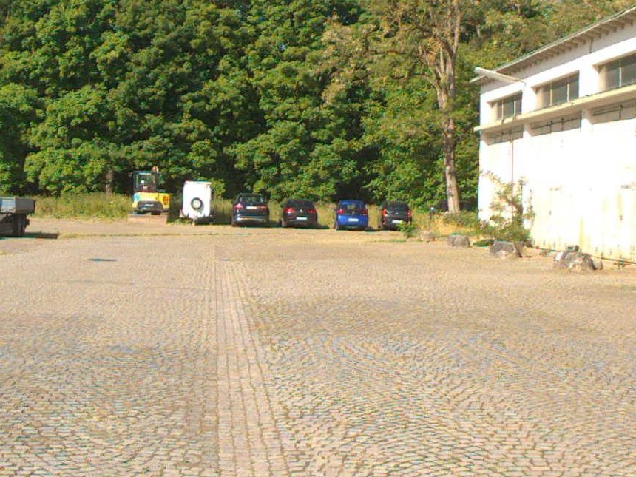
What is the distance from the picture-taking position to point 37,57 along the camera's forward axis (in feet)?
232

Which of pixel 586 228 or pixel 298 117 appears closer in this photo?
pixel 586 228

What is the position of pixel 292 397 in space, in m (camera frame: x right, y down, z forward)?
(-0.20, 1.20, 9.50)

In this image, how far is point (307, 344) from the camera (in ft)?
41.8

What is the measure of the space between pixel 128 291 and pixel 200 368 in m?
8.21

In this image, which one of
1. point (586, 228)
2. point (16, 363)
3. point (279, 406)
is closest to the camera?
point (279, 406)

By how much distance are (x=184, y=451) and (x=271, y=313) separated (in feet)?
28.6

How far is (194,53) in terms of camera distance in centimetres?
7387

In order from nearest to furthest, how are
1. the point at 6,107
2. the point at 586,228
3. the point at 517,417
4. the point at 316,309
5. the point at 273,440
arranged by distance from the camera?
1. the point at 273,440
2. the point at 517,417
3. the point at 316,309
4. the point at 586,228
5. the point at 6,107

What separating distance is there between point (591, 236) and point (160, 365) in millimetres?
22542

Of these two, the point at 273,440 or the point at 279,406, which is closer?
the point at 273,440

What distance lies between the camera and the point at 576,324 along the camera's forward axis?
14.5m

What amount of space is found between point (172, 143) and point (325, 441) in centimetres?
6849

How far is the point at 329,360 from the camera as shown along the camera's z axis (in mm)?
11553

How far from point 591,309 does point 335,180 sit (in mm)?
56253

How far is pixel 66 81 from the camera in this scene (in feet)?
238

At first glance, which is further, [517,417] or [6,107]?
[6,107]

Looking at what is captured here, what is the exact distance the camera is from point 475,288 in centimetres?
2021

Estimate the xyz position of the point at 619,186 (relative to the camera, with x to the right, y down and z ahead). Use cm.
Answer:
(737, -122, 2975)

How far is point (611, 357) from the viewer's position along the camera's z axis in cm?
1160

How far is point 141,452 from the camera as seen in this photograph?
7.29m

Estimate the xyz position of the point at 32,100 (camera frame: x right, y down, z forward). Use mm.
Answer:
(-17337, -8020, 71498)

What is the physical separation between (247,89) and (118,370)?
212 ft
